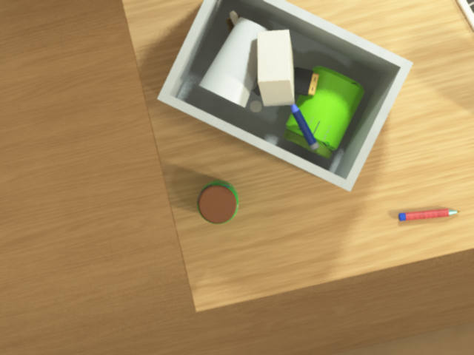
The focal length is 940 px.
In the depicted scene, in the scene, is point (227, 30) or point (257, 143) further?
point (227, 30)

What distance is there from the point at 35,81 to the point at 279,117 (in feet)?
3.631

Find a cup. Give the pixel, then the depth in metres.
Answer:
(235, 63), 1.340 metres

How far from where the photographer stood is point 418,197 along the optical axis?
149.4cm

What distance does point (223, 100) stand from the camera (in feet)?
4.865

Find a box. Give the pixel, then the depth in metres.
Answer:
(275, 68), 1.304 metres

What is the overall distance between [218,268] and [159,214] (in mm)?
948

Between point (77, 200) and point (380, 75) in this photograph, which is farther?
point (77, 200)

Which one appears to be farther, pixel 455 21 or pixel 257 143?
pixel 455 21

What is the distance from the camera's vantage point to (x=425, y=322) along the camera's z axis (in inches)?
96.31

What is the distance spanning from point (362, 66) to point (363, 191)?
0.198m

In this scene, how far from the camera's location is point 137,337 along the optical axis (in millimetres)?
2448

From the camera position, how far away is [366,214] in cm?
149.6

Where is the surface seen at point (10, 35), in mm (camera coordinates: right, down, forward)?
(-577, -364, 2407)

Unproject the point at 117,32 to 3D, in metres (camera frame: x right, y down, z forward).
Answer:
(-0.305, -0.369, 2.407)

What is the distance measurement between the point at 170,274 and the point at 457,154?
1.119 m

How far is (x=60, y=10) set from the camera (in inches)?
94.63

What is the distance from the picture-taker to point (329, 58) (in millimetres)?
1480

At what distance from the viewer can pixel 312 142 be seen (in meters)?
1.389
